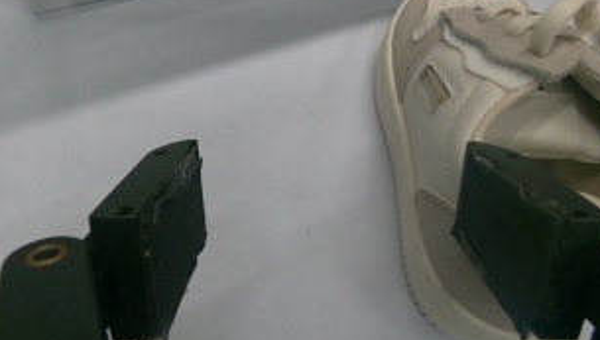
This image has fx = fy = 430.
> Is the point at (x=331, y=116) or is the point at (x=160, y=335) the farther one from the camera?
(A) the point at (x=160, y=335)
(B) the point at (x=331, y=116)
(B)
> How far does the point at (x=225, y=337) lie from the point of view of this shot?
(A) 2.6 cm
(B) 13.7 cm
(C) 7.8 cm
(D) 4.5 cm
(B)
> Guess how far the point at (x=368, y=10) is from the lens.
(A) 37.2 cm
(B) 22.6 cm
(B)
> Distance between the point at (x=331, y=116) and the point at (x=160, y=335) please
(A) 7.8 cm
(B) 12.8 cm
(B)
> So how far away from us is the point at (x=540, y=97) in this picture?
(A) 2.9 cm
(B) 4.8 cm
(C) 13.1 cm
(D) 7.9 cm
(C)
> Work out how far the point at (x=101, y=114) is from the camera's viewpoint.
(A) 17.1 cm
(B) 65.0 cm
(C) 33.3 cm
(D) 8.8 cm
(A)
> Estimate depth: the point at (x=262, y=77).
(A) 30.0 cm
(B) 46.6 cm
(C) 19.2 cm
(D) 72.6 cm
(C)
